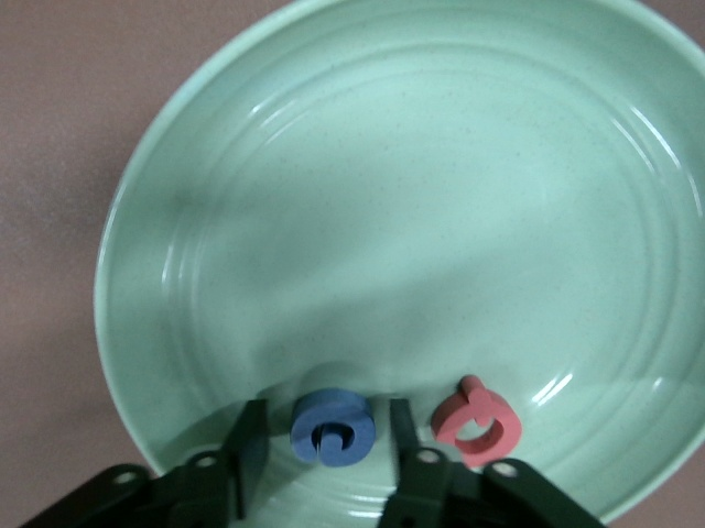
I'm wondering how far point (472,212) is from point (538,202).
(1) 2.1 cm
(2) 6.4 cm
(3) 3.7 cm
(1)

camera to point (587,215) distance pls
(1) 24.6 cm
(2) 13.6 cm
(2)

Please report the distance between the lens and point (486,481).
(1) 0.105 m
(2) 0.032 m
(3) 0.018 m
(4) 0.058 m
(1)

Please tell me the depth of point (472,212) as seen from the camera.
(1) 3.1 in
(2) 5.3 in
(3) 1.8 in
(2)

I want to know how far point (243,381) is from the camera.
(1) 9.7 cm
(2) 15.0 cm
(2)

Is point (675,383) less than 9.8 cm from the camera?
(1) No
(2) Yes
(1)

